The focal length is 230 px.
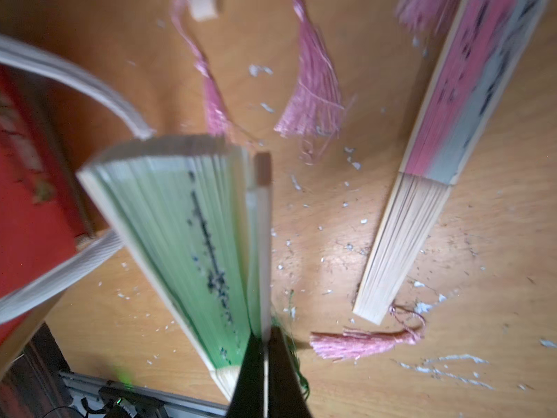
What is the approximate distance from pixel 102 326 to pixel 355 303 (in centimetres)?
41.1

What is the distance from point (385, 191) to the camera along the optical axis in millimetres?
151

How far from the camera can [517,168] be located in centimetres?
12.7

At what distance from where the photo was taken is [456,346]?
0.165 meters

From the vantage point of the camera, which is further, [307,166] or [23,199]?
[23,199]

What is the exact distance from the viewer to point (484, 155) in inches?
5.11

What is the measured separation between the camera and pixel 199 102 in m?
0.178

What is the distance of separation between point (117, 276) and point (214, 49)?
0.966 ft

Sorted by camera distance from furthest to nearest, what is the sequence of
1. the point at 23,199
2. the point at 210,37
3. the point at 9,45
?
the point at 23,199, the point at 210,37, the point at 9,45

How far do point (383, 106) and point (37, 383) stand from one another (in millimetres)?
834

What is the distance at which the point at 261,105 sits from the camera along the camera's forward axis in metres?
0.162

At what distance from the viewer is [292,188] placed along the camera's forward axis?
172mm

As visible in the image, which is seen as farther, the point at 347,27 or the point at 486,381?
the point at 486,381

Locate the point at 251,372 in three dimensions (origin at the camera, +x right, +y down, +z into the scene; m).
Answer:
(-0.008, 0.046, 0.070)

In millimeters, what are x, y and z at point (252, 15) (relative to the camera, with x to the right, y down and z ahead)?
(-17, -114, 147)

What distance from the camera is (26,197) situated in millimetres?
199

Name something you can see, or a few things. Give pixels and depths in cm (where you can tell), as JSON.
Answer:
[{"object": "green fan", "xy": [183, 231]}, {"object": "pink fan", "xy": [447, 126], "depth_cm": 13.1}]
